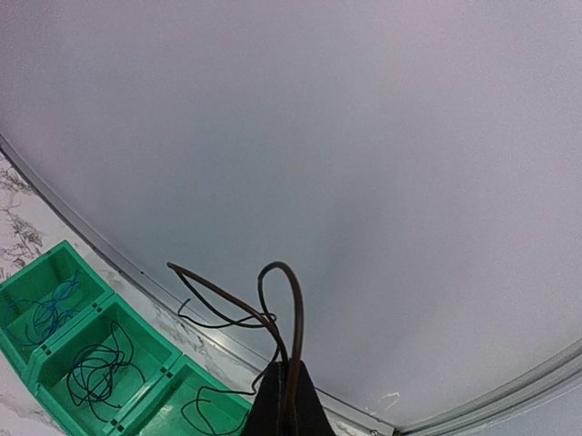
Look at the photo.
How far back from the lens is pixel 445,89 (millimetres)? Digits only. 190
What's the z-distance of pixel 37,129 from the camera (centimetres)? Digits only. 44.9
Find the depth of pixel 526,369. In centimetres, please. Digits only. 26.7
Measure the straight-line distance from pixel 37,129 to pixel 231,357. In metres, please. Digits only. 0.538
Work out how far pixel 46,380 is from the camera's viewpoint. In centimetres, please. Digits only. 27.7
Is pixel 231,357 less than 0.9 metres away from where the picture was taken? Yes
